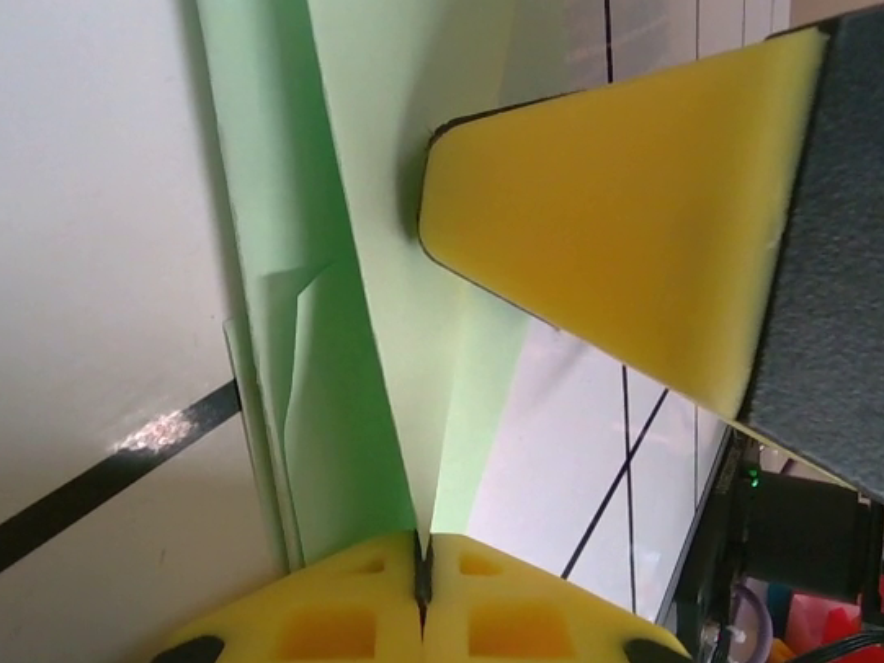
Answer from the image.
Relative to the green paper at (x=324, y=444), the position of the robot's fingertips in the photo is lower.
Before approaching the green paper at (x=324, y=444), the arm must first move 1.3 cm left and 2.1 cm up.
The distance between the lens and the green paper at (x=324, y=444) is 8.5 cm.
